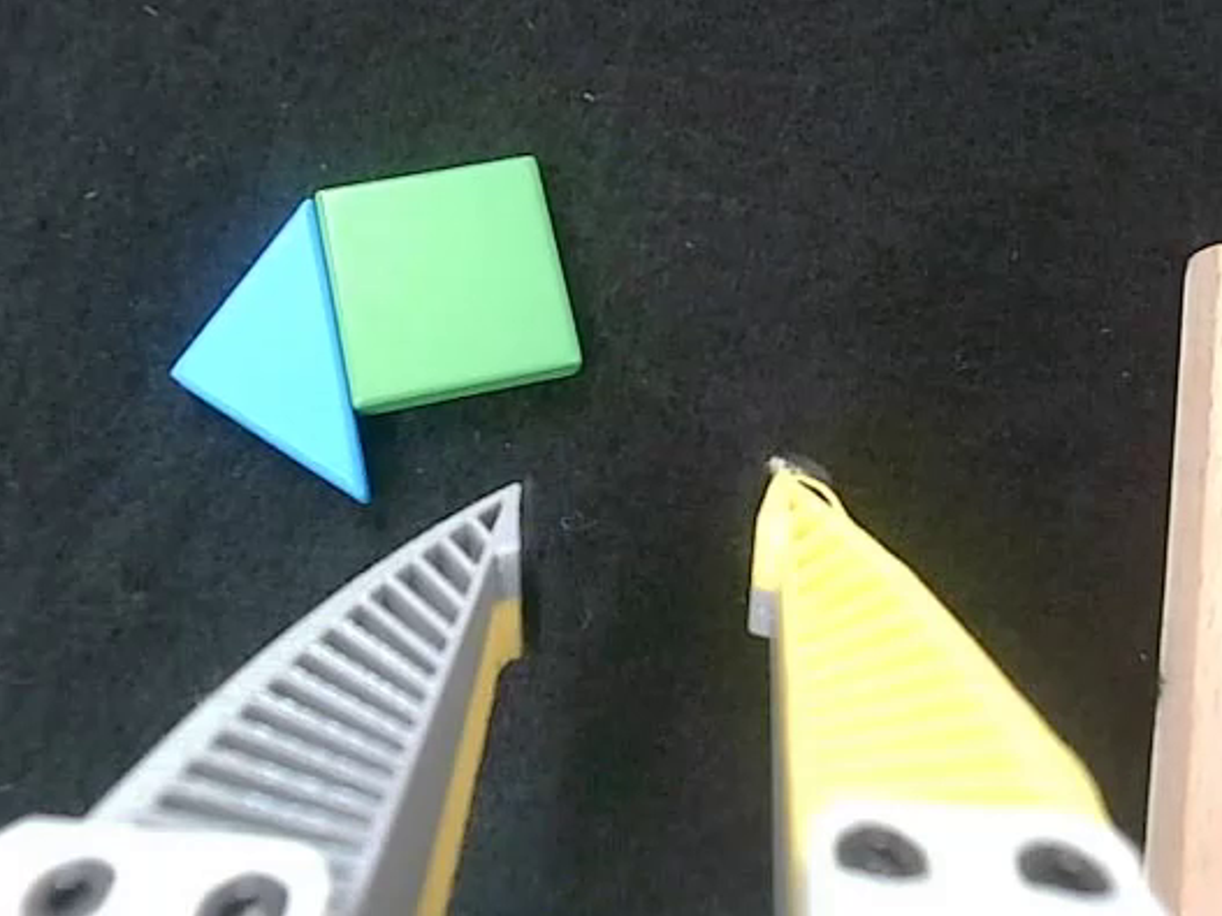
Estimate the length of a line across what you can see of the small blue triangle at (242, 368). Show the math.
Actual size ~ 2.4 cm
Opposite edges: (174, 382), (340, 350)
Size in pixels = sqrt((340 - 174)**2 + (382 - 350)**2) = 169 px
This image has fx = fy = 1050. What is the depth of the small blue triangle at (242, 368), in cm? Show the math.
Depth = focal length * actual size / size in pixels = 1050 * 2.4 / 169 = 14.9 cm
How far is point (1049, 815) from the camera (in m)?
0.077
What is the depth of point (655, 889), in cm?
15.5
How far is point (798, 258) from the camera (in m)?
0.177
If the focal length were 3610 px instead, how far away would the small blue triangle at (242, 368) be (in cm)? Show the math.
Depth = focal length * actual size / size in pixels = 3610 * 2.4 / 169 = 51.3 cm
